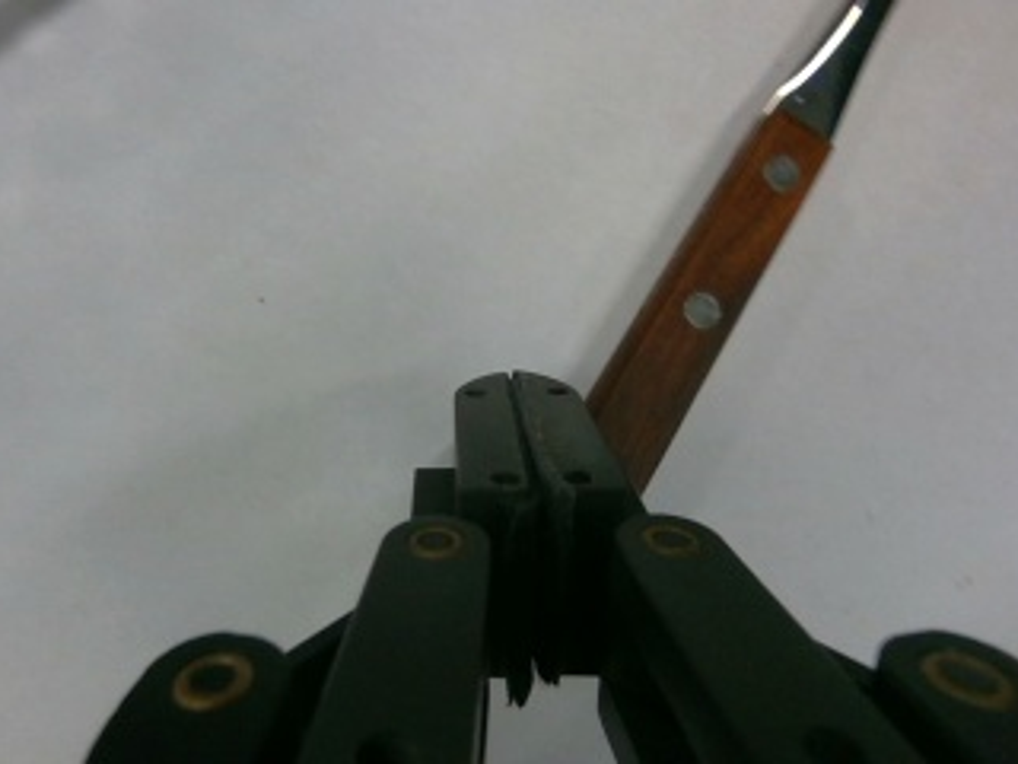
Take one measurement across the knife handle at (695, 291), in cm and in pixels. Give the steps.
Actual span ≈ 1.4 cm
Opposite edges: (663, 273), (735, 313)
Apparent span = sqrt((735 - 663)^2 + (313 - 273)^2) = 82 px
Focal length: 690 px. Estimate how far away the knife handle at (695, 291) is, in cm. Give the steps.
Depth = focal length * actual span / apparent span = 690 * 1.4 / 82 = 11.8 cm
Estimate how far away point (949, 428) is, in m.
0.123
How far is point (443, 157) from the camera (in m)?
0.120
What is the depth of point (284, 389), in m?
0.117
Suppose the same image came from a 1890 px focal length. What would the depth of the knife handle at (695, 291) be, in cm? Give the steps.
Depth = focal length * actual span / apparent span = 1890 * 1.4 / 82 = 32.3 cm
